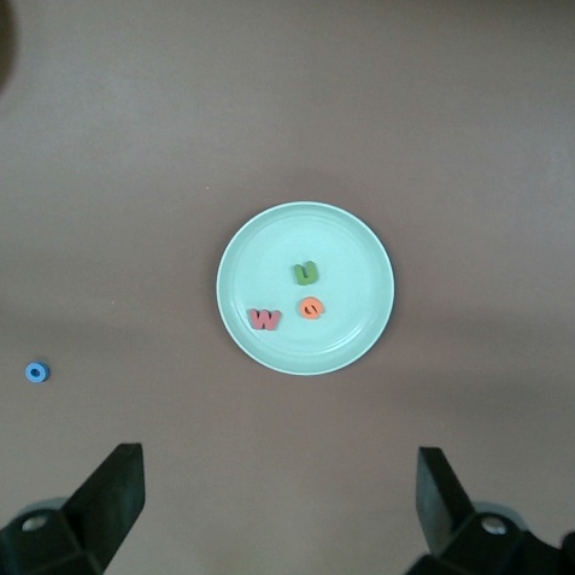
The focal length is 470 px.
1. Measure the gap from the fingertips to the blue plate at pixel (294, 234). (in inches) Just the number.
15.2
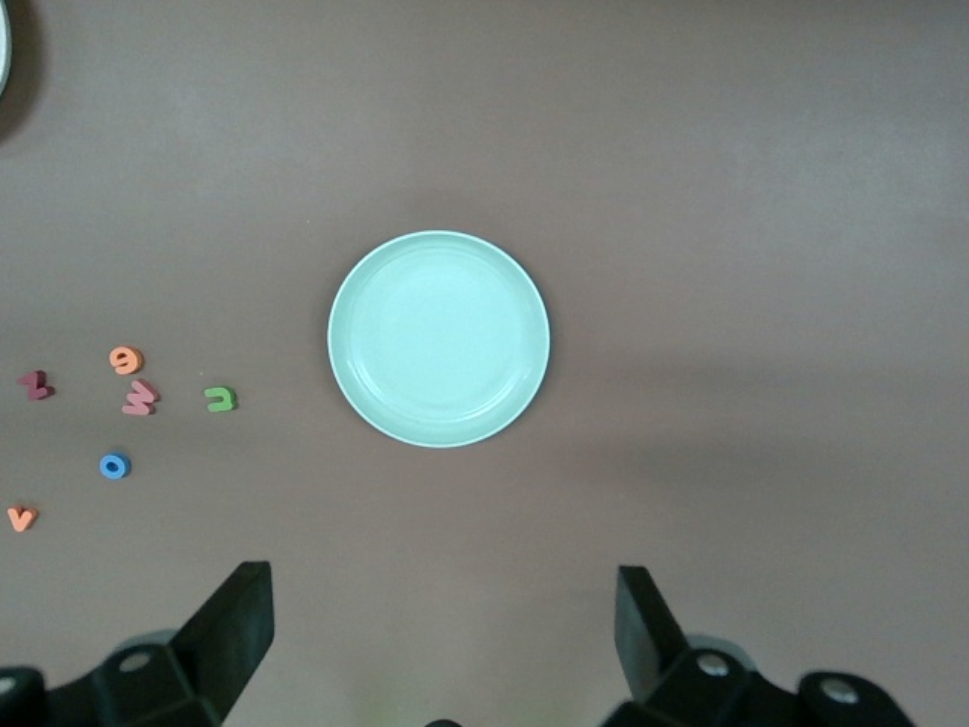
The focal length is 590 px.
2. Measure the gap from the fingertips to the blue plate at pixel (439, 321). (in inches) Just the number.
15.5
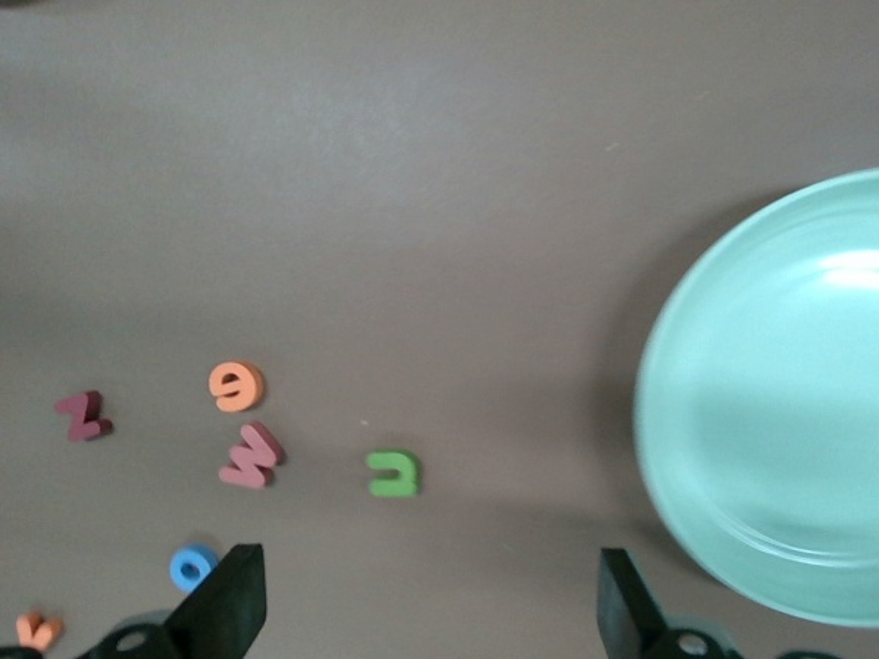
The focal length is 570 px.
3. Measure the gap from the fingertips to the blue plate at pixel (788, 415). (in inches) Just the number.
7.3
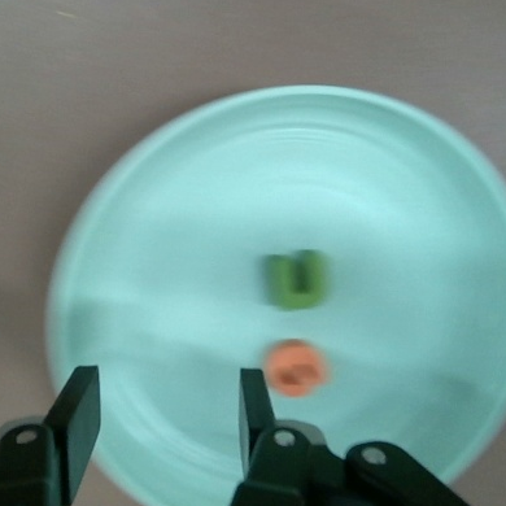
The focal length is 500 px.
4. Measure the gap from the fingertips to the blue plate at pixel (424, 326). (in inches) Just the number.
5.0
